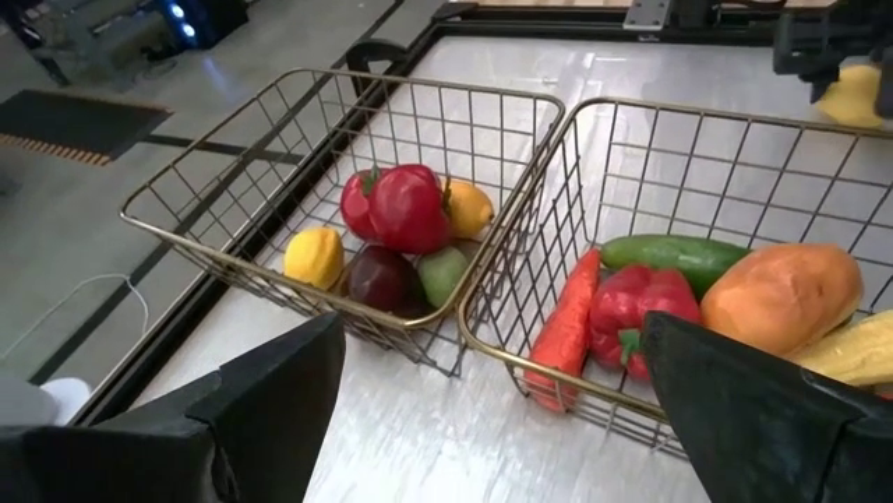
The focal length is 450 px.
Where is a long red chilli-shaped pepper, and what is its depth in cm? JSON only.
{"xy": [565, 333], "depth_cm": 31.1}
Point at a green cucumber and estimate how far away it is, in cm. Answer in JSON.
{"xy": [673, 254], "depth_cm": 33.8}
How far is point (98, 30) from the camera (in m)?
2.91
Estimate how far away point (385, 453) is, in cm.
32.1
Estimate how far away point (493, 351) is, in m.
0.22
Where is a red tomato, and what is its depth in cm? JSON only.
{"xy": [408, 208], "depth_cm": 34.3}
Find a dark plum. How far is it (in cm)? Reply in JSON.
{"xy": [378, 274], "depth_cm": 34.4}
